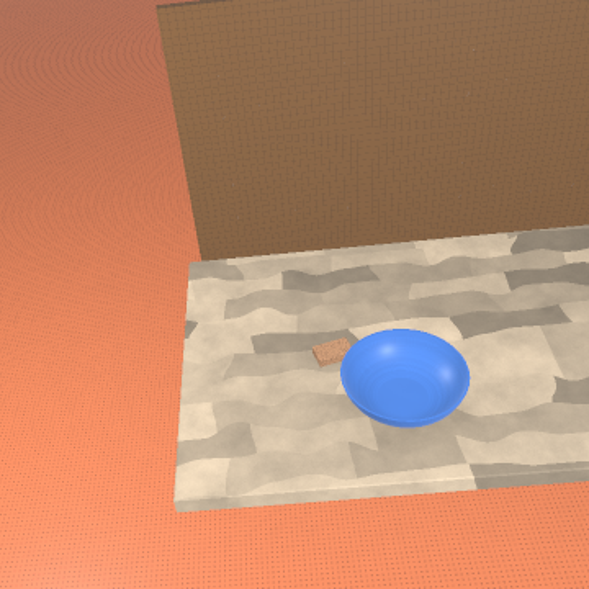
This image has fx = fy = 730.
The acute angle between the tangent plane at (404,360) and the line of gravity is 52°.
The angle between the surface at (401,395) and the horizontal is 0°.
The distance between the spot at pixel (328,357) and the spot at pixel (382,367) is 82 mm.
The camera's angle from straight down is 50°.
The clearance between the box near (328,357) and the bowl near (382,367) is 31 mm.
